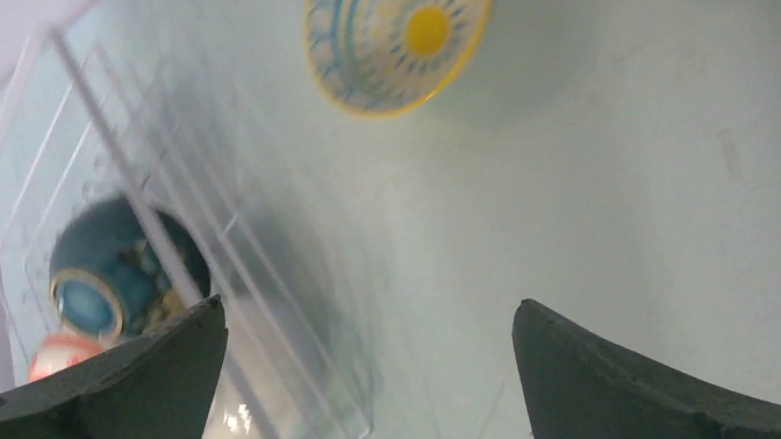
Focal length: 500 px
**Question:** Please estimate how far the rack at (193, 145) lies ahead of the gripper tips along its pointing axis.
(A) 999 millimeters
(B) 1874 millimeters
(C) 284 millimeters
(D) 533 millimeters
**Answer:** C

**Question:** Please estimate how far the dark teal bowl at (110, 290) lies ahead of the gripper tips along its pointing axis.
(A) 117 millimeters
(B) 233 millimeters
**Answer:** A

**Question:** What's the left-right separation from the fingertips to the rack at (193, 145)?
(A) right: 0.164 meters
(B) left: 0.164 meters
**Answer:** B

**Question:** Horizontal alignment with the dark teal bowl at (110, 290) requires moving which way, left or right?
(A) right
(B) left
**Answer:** B

